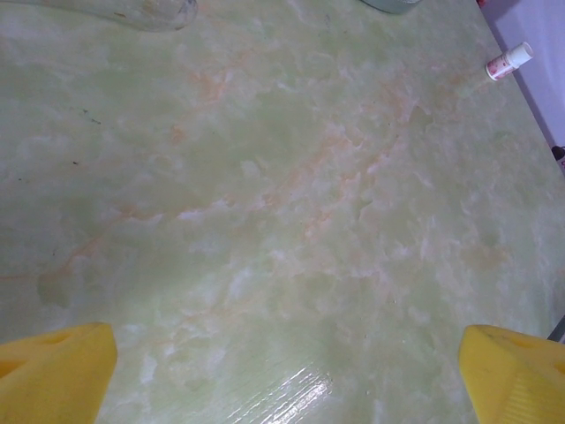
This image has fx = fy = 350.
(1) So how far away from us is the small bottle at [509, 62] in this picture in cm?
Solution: About 47.5 centimeters.
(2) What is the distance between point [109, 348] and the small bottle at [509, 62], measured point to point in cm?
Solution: About 58.0 centimeters.
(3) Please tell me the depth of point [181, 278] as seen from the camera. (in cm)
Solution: About 21.1 centimeters.
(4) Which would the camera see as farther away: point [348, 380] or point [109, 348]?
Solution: Point [348, 380].
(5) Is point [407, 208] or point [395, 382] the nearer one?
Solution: Point [395, 382].
